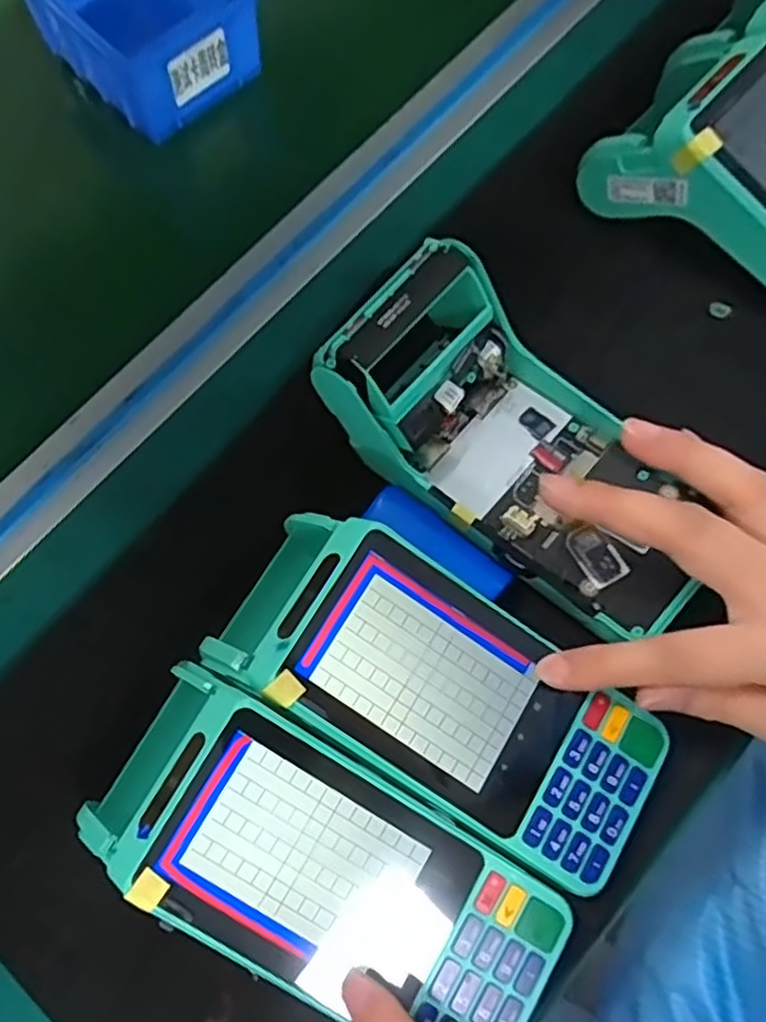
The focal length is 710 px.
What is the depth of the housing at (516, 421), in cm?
28.2
